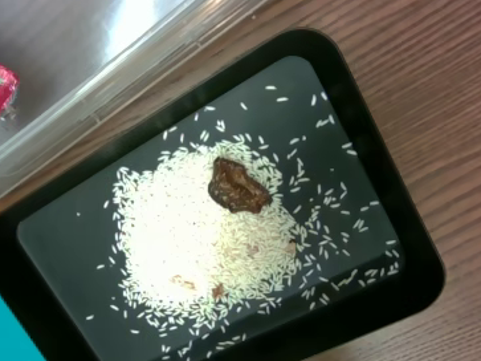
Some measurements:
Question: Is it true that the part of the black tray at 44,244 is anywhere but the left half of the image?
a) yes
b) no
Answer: b)

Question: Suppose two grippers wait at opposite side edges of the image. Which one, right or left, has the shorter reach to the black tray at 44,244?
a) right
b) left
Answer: b)

